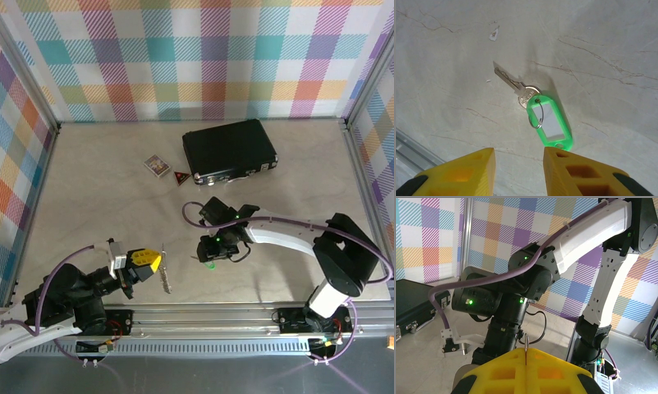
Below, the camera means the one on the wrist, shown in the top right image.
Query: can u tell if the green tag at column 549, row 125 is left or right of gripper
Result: Should be right.
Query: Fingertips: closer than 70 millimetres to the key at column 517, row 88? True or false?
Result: True
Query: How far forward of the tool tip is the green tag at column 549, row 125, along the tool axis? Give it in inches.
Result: 1.4 inches from the fingertips.
